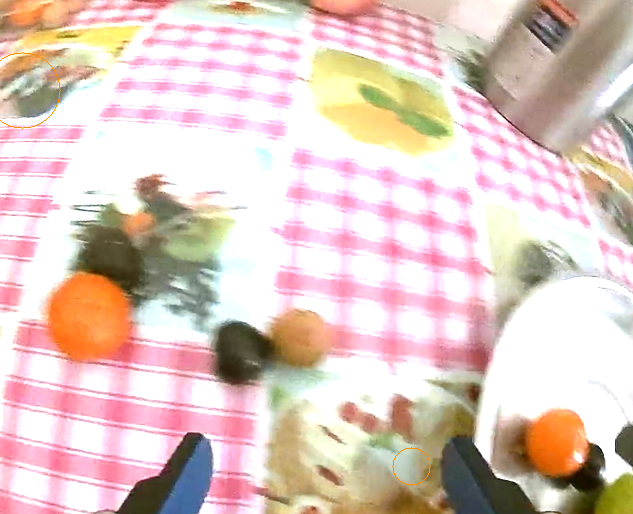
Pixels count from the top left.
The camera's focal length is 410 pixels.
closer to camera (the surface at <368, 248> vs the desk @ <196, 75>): the surface at <368, 248>
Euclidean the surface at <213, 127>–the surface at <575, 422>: 0.26 metres
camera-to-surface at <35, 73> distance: 0.22 metres
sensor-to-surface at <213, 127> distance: 0.23 metres
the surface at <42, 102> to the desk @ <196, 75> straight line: 0.11 metres
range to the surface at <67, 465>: 0.13 metres
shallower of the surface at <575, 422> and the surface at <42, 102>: the surface at <575, 422>
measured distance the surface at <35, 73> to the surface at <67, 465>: 0.26 metres
